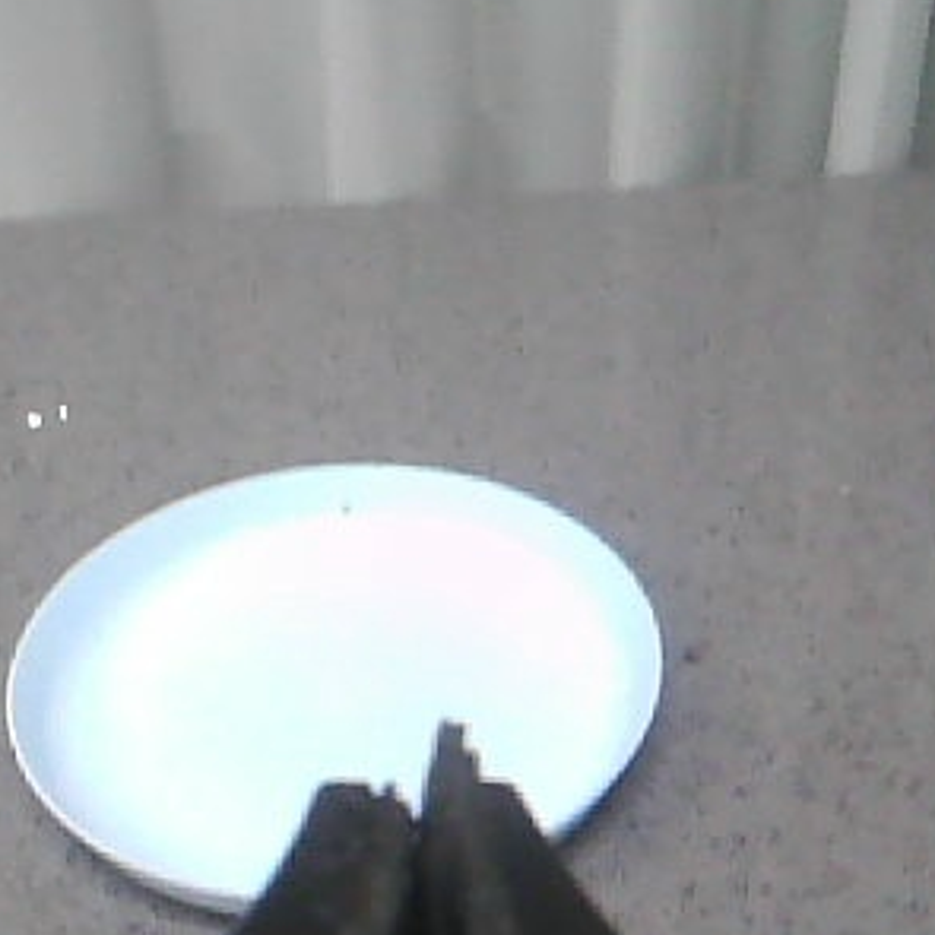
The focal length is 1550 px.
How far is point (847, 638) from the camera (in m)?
0.466
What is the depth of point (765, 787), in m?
0.419
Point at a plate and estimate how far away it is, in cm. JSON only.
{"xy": [270, 641], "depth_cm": 47.7}
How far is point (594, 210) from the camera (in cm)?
71.1
